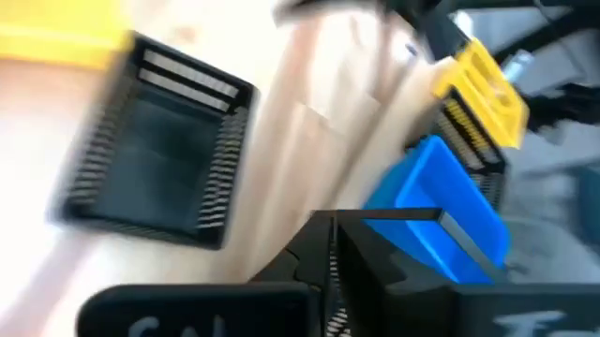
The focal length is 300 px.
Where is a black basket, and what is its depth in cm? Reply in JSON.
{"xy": [151, 191], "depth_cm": 26.6}
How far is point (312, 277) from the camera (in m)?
0.061
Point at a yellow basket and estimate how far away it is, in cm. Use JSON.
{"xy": [504, 109], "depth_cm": 47.3}
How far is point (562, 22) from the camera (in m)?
0.514
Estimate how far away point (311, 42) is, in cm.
42.0
